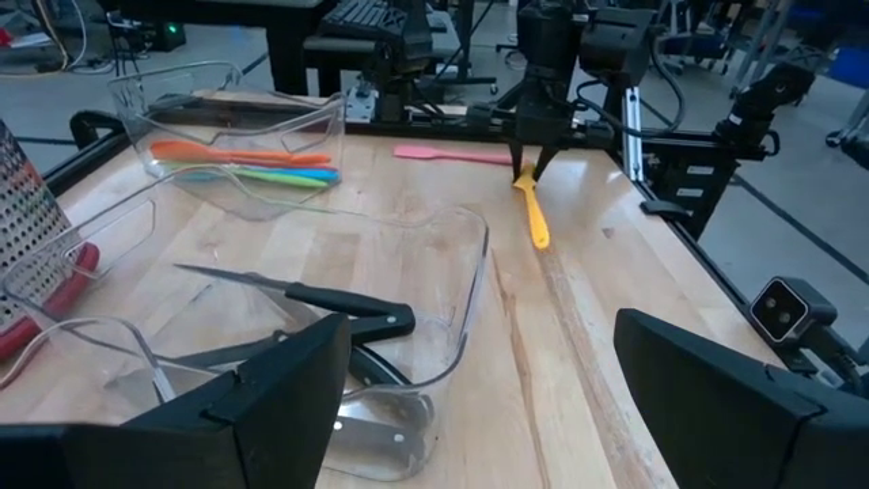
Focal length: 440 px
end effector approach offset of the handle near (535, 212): 15.8 inches.
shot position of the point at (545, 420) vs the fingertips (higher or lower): Lower.
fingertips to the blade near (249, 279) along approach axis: 10.3 inches.
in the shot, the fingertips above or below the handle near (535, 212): Below.
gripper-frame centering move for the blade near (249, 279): Left 7.1 inches, down 4.1 inches.
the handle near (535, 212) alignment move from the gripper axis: Right 4.0 inches, down 3.1 inches.
